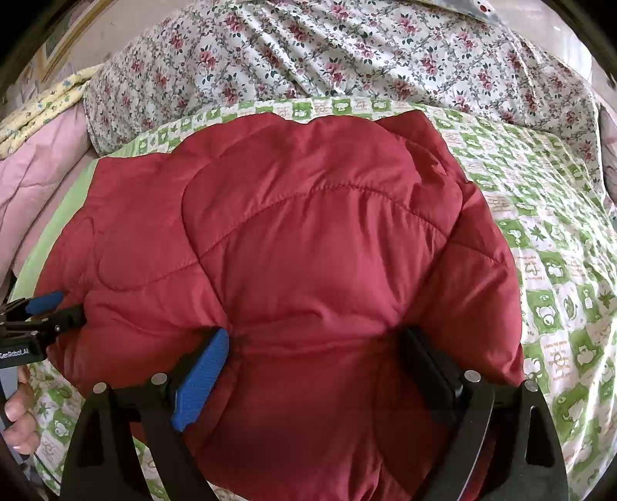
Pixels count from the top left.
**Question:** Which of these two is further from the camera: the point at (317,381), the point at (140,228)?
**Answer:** the point at (140,228)

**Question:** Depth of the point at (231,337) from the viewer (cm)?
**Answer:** 10.8 cm

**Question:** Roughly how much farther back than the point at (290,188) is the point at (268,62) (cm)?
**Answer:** 23.7 cm

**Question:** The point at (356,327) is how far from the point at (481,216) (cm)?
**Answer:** 9.9 cm

